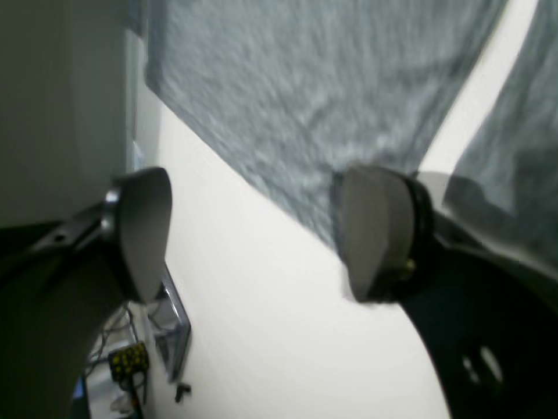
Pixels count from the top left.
Which lies at a shorter distance from the camera: pixel [551, 94] or the T-shirt at [305, 88]?
Answer: Pixel [551, 94] is closer.
How far does the camera sit from pixel [435, 29], in meters?
Answer: Close to 0.159 m.
Using depth, how far is the T-shirt at [305, 88] from pixel [435, 29], in meters?
Answer: They're about 0.095 m apart.
Estimate how far pixel [99, 369] lies from pixel [201, 87] in the physical scene. [meters]
Answer: 1.054 m
What's the camera's distance to pixel [143, 145], in meters?
Answer: 0.599 m or so.
Say the depth of pixel [364, 24]. [meters]
Answer: 0.189 m.
Need to know if pixel [99, 369] is further from the camera than pixel [322, 340]. True or false?
Answer: True.
